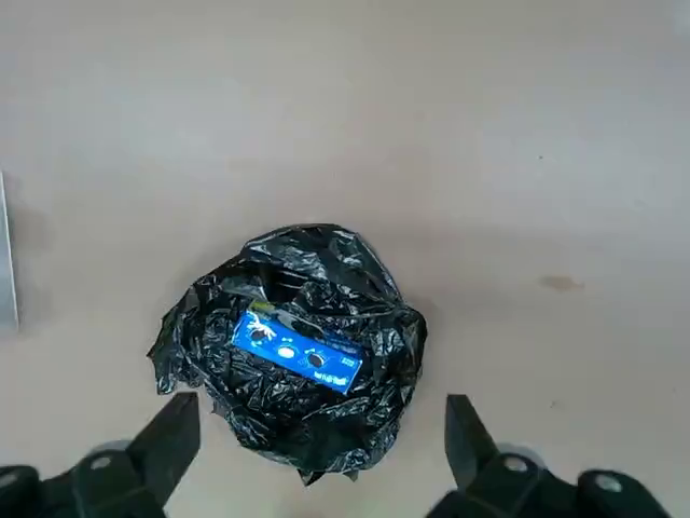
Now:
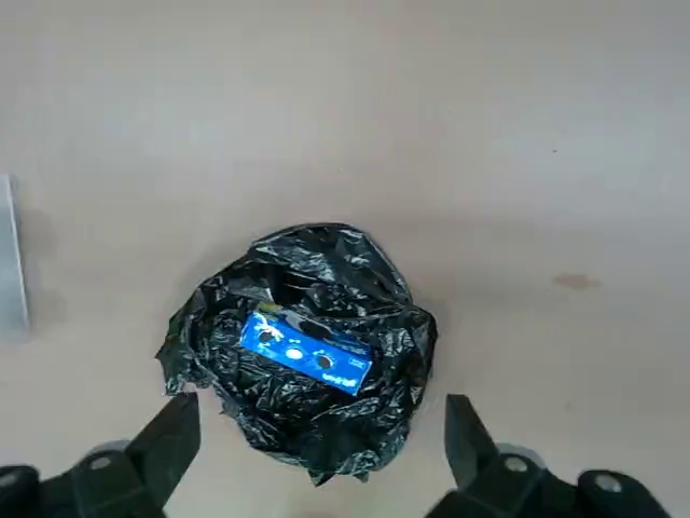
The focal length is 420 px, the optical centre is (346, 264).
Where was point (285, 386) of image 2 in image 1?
[276, 386]
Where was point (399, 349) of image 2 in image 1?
[389, 348]
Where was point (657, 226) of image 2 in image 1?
[637, 231]
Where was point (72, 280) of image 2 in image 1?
[64, 278]
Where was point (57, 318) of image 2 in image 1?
[48, 317]
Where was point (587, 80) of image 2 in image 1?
[570, 90]
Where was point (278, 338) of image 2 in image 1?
[270, 336]
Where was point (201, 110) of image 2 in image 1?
[197, 111]
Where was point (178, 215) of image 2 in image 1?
[172, 214]
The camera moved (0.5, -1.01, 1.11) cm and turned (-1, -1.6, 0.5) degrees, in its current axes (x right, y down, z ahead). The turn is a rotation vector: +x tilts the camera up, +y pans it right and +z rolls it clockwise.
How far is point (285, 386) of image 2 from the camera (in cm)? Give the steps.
In image 1: (276, 386)
Lens distortion: small
Without the rotation = (276, 386) rotated by (1, 1.6, -0.5) degrees = (289, 378)
Shift in y = 378 − 386 = -8 px, too small to triangulate
Depth ≈ 63.0 cm
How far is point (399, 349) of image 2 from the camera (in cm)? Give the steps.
In image 1: (389, 348)
Lens distortion: small
Without the rotation = (389, 348) rotated by (1, 1.6, -0.5) degrees = (401, 340)
Shift in y = 340 − 349 = -9 px, too small to triangulate
Depth ≈ 60.3 cm
